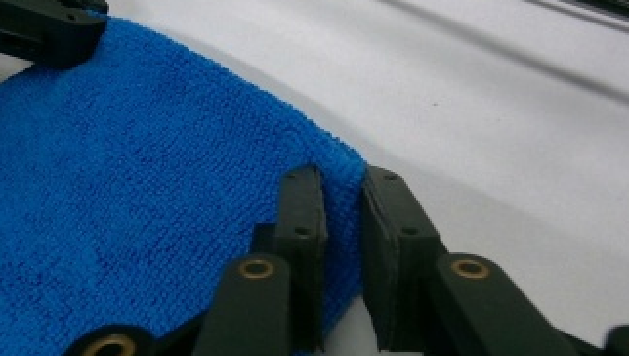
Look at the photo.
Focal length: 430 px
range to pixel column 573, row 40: 12.3 centimeters
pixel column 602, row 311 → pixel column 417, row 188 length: 4.9 centimeters
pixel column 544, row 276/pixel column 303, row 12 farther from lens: pixel column 303, row 12
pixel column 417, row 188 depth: 11.5 centimeters
